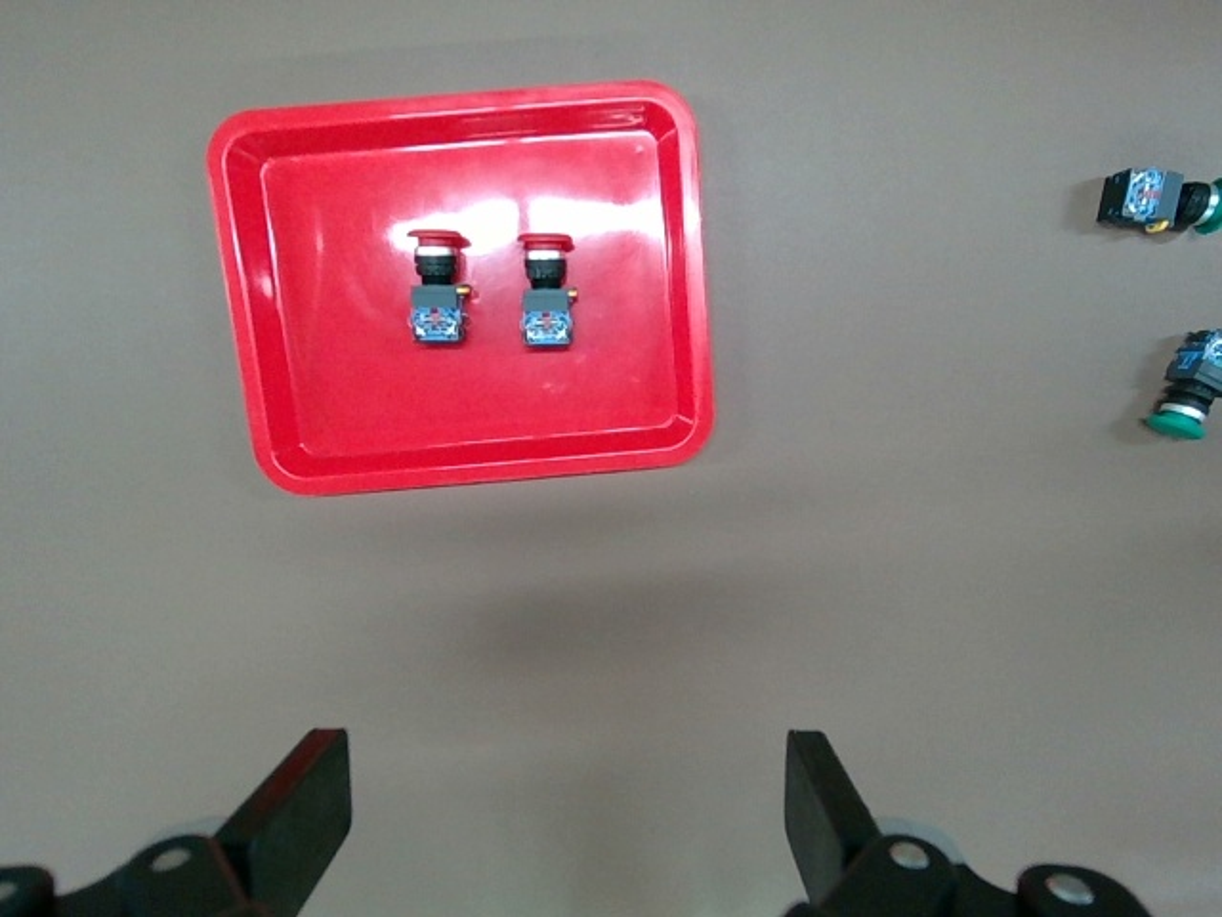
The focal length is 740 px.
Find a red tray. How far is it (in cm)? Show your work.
Location: (325, 190)
Edges: (232, 306), (703, 270)
Apparent span = sqrt((703 - 232)^2 + (306 - 270)^2) = 472 px
Real span: about 32.9 cm
Depth = focal length * real span / apparent span = 740 * 32.9 / 472 = 51.6 cm
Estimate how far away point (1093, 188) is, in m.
0.543
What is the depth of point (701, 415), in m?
0.534
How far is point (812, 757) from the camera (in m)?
0.136
